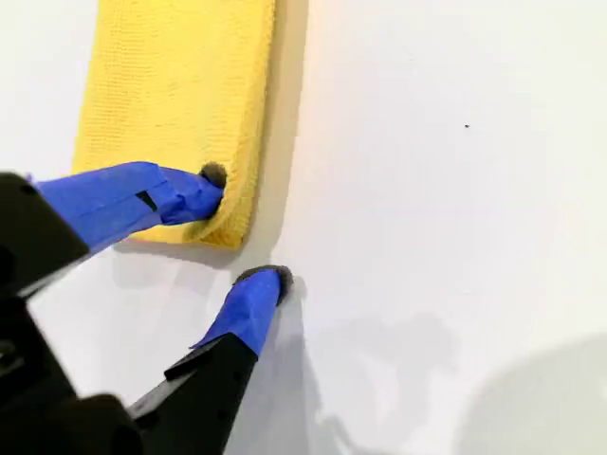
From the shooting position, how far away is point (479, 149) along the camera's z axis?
0.139 meters

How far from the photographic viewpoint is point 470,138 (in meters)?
0.141

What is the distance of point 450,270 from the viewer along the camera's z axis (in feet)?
0.462

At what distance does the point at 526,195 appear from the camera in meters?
0.134

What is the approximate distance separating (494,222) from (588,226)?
0.025m

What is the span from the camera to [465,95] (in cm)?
14.2

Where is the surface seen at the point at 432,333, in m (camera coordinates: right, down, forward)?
(0.041, 0.035, 0.142)

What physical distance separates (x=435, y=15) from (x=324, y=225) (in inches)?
3.20

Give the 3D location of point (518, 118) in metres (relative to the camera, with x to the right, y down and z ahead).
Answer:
(0.066, -0.034, 0.135)

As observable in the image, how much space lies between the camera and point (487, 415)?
135mm

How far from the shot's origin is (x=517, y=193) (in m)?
0.135

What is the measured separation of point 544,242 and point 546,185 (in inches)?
0.69

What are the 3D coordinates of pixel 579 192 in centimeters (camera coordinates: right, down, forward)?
(8.1, -1.0, 12.8)

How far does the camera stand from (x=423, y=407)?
142 mm

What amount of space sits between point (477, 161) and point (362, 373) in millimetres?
82

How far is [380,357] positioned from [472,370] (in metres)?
0.029

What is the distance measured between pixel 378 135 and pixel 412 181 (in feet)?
0.069

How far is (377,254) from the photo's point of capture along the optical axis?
0.492 feet
